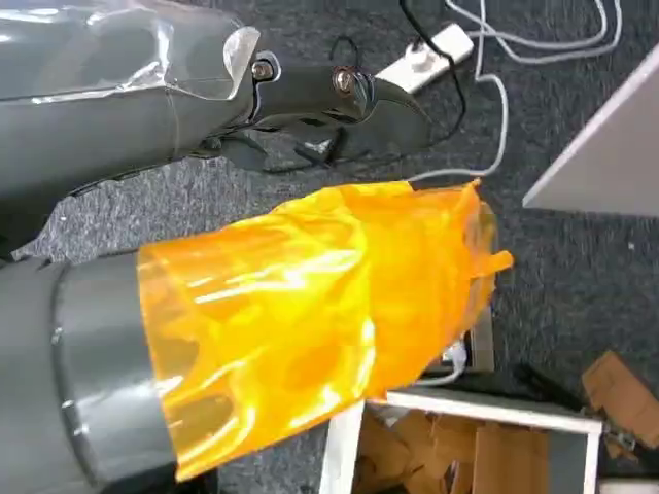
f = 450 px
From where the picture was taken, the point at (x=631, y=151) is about 17.3 in away.
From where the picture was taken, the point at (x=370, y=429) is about 23.5 in away.
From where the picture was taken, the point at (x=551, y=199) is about 24.9 in away.
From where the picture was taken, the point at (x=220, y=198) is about 25.9 in away.
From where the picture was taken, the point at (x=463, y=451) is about 22.9 in away.
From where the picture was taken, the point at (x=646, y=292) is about 26.8 in away.
